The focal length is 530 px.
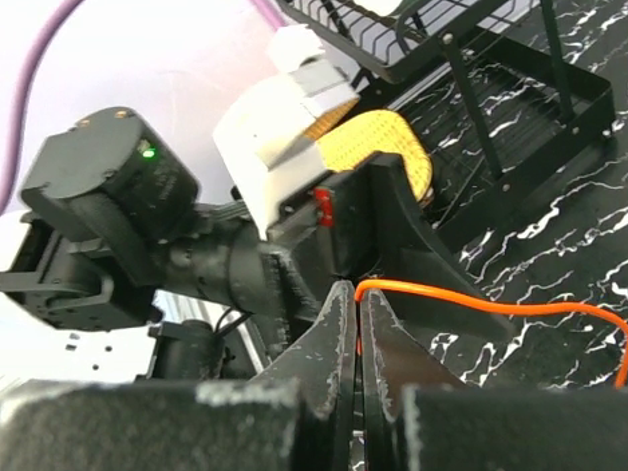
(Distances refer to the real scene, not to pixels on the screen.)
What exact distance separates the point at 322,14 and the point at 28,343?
1.532 ft

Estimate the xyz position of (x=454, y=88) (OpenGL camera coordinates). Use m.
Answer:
(0.196, 0.204, -0.711)

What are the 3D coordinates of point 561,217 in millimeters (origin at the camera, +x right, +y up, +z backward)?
(263, 19, -533)

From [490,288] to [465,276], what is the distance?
0.272 metres

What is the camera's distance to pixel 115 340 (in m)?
0.483

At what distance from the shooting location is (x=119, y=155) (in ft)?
0.792

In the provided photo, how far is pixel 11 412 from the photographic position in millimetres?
35

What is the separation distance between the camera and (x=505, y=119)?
63.9 centimetres

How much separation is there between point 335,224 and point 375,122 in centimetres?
44.8

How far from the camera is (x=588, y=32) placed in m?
0.648

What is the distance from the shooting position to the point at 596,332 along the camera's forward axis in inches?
18.03

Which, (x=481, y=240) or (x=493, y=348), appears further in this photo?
(x=481, y=240)

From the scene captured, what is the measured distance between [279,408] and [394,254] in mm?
263

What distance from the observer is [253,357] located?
24.94 inches

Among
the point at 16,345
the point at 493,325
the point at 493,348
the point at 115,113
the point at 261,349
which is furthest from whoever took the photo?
the point at 261,349

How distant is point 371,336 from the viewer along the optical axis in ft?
0.333

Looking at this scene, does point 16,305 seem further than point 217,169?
No

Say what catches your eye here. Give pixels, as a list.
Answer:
- orange cable (508, 309)
- rack (506, 167)
